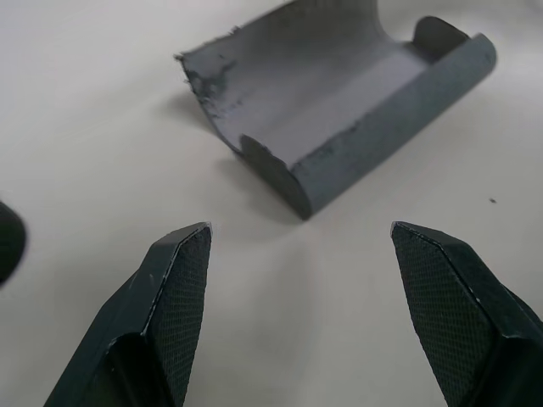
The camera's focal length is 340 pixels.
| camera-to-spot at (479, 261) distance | 7.1 centimeters. |
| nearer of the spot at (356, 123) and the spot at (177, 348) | The spot at (177, 348). |
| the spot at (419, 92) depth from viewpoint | 18.7 centimeters. |
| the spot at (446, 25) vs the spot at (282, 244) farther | The spot at (446, 25). |
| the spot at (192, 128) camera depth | 21.5 centimeters. |
